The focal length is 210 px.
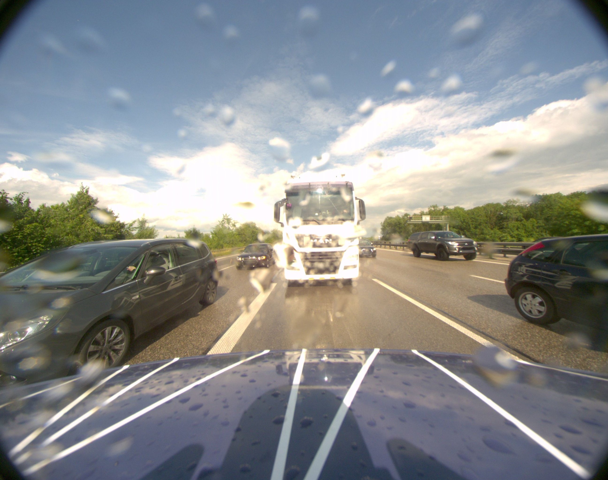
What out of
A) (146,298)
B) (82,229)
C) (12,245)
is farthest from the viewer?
(82,229)

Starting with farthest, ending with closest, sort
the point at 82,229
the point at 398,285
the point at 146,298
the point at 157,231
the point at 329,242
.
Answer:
the point at 157,231, the point at 82,229, the point at 398,285, the point at 329,242, the point at 146,298

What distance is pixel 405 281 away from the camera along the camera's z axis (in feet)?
25.4

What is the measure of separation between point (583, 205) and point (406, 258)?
134ft

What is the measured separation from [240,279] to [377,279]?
18.9 feet

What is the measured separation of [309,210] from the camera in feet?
28.4

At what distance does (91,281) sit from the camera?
3970mm

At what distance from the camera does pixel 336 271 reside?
22.1ft

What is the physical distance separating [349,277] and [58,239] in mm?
20568

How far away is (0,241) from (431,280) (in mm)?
18367

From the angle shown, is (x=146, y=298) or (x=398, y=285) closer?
(x=146, y=298)

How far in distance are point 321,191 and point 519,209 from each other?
356 ft

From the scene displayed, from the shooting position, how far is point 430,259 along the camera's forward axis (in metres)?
14.4

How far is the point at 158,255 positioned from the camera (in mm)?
3817

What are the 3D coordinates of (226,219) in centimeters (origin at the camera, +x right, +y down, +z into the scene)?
(-1978, -570, 5368)

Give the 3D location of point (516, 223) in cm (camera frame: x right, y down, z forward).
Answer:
(7544, -685, 7618)

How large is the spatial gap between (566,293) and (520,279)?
710mm

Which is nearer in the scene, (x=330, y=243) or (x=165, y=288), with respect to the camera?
(x=165, y=288)

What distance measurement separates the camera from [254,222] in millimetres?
67106

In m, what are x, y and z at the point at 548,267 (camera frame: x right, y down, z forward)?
(4.33, 0.45, 3.81)

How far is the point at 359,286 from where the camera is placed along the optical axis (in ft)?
23.9

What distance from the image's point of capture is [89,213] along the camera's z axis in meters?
14.8

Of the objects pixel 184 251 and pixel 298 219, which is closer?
pixel 184 251
